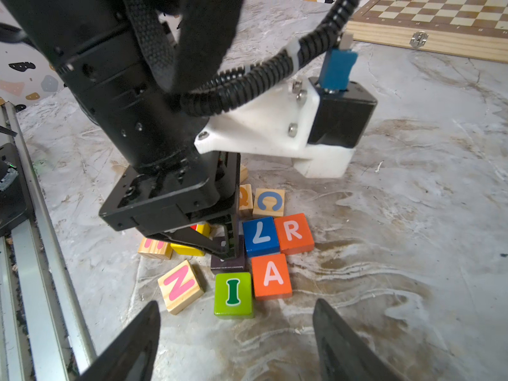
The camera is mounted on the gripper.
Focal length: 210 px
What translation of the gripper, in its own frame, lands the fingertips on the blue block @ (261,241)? Right 2.1 centimetres, down 3.6 centimetres and forward 8.9 centimetres.
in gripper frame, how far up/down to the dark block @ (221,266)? Down 5.2 centimetres.
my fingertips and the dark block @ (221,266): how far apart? 9.3 centimetres.
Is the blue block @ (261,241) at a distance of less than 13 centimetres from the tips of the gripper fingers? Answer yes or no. Yes
